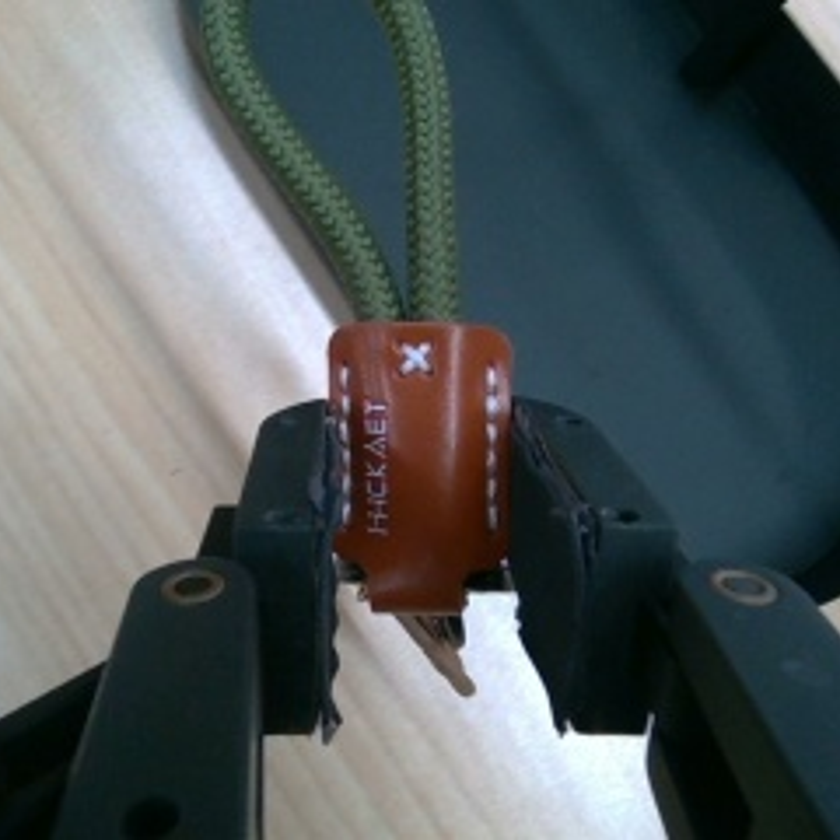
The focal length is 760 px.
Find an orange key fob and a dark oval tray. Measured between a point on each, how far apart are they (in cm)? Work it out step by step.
Orange key fob: pixel (421, 376), depth ≈ 9.6 cm
Dark oval tray: pixel (715, 274), depth ≈ 24.0 cm
Offset across the image ≈ 11.3 cm
Depth offset = 24.0 - 9.6 = 14.4 cm
Distance = sqrt(offset across the image^2 + depth offset^2) = sqrt(11.3^2 + 14.4^2) = 18.3 cm
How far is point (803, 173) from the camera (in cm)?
24.6
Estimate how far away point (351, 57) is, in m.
0.240
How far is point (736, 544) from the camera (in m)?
0.225
